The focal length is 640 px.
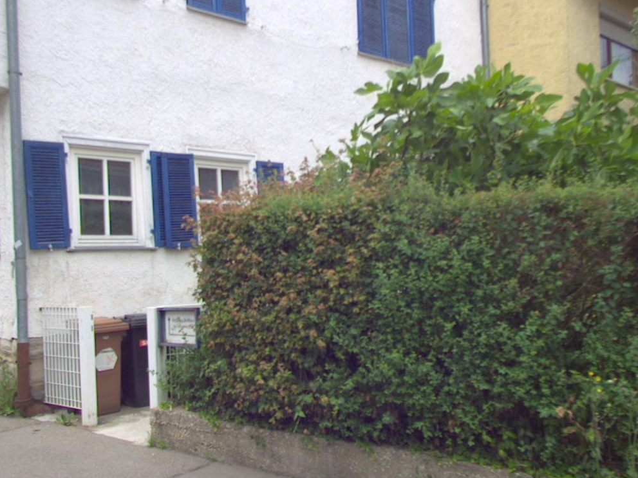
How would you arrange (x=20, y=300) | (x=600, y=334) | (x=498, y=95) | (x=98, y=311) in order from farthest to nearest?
(x=98, y=311) → (x=20, y=300) → (x=498, y=95) → (x=600, y=334)

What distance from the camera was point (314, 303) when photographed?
3870 mm

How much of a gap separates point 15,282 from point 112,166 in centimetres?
164

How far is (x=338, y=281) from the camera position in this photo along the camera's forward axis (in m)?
3.83

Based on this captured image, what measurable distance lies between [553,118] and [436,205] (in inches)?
41.4

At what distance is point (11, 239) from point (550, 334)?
5.05 meters

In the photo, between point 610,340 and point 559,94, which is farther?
point 559,94

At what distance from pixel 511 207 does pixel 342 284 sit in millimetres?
1036

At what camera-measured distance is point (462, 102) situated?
4103mm

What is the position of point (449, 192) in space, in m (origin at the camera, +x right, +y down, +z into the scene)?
(0.69, -0.23, 3.50)

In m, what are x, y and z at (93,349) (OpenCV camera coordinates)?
(-2.06, 0.98, 5.66)

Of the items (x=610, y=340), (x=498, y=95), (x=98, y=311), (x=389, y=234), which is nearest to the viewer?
(x=610, y=340)

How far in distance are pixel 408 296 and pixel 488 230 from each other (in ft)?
1.74

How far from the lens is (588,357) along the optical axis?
3156mm

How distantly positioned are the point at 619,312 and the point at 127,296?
197 inches

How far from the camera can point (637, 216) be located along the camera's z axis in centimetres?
297

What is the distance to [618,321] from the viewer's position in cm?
319

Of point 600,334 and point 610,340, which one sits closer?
point 610,340

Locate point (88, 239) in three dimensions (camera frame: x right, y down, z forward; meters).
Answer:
(-2.44, 0.00, 6.63)

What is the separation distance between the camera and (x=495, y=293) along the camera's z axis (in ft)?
10.7

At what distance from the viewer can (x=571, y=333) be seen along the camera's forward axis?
3088 millimetres

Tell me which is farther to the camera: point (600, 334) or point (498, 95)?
point (498, 95)

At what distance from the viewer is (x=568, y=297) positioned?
10.3 feet
